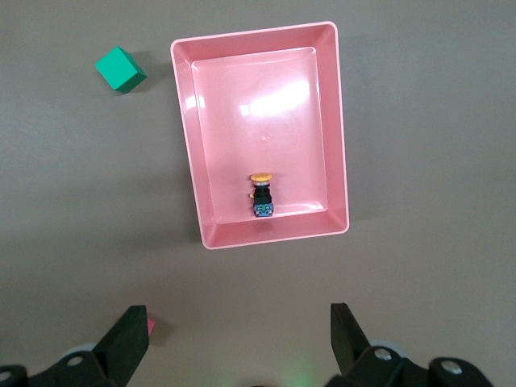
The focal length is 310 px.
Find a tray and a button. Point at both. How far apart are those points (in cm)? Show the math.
Tray: pixel (339, 121), depth ≈ 48.3 cm
Button: pixel (260, 196), depth ≈ 56.4 cm
Gap in the image plane ≈ 16.9 cm
Depth gap = 56.4 − 48.3 = 8.1 cm
Total distance = √(gap in the image plane² + depth gap²) = √(16.9² + 8.1²) = 18.7 cm
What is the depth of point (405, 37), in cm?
53.4
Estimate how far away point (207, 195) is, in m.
0.568
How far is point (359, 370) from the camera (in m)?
0.096
